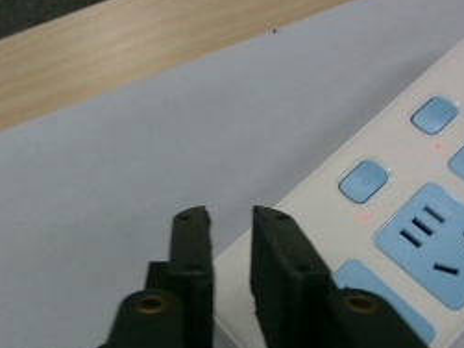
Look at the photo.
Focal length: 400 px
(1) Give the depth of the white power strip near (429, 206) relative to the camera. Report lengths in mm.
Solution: The camera is separated from the white power strip near (429, 206) by 140 mm.
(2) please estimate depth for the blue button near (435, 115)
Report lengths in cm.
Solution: Seen from the camera, the blue button near (435, 115) lies at a depth of 15 cm.
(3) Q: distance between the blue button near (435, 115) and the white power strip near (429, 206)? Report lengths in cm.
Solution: Straight-line distance, the blue button near (435, 115) to the white power strip near (429, 206): 4 cm.
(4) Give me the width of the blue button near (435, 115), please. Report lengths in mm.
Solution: The span of the blue button near (435, 115) from edge to edge is 11 mm.
